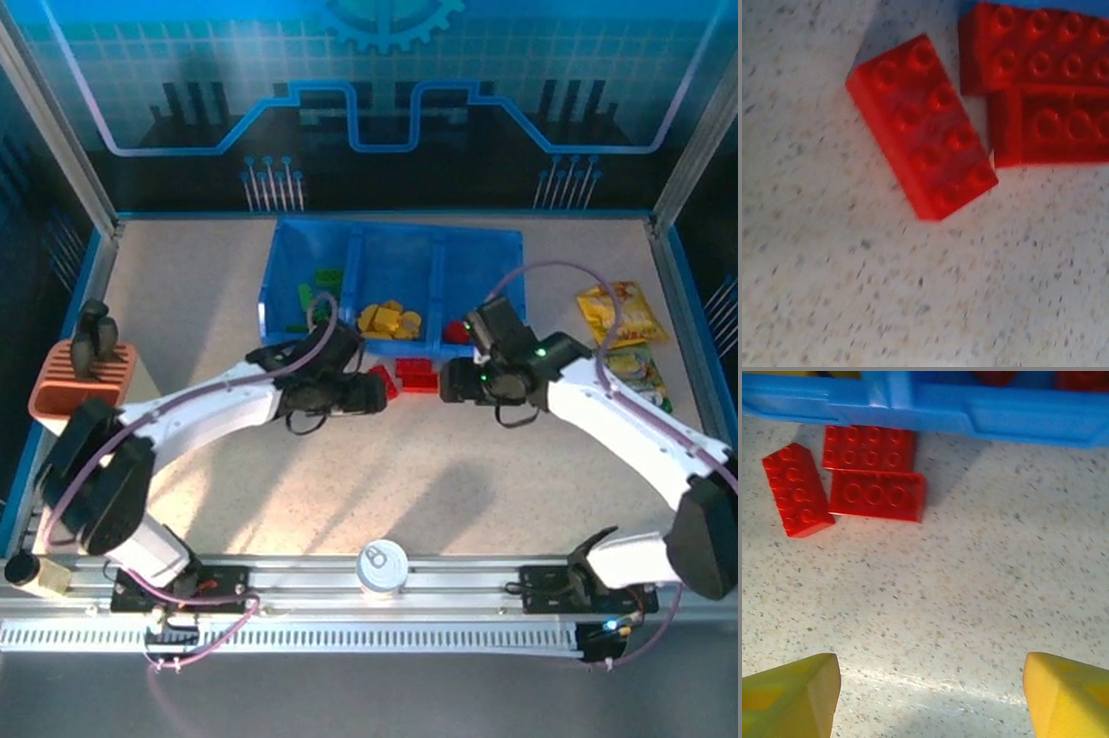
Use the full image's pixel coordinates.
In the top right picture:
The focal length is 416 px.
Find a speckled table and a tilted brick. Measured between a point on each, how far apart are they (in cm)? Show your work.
Speckled table: pixel (770, 256), depth ≈ 15.7 cm
Tilted brick: pixel (923, 125), depth ≈ 15.1 cm
Gap in the image plane ≈ 7.5 cm
Depth gap = 15.7 - 15.1 = 0.6 cm
Distance = √(gap in the image plane² + depth gap²) = √(7.5² + 0.6²) = 7.5 cm
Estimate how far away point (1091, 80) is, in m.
0.17
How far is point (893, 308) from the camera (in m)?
0.17
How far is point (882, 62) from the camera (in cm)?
14.2
